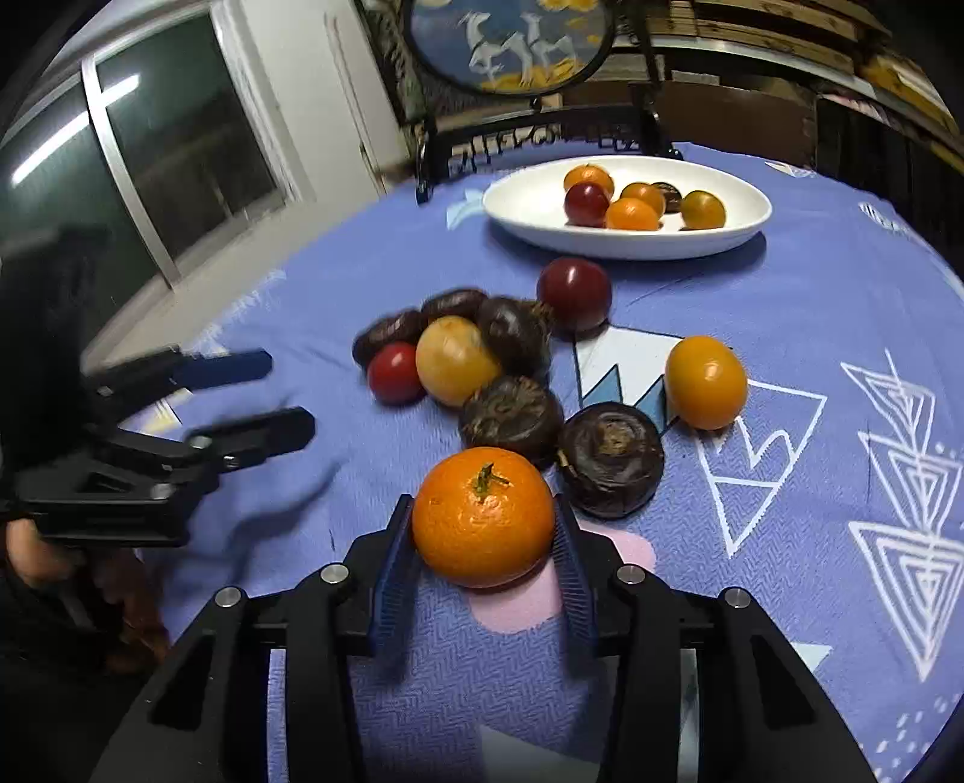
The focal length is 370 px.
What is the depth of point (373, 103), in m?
1.083
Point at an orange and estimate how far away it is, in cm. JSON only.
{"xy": [483, 520], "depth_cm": 9.9}
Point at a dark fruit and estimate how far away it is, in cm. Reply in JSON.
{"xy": [610, 450], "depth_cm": 12.0}
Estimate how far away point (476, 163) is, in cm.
48.3
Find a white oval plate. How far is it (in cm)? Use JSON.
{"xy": [523, 202], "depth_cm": 31.9}
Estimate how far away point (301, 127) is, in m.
0.939
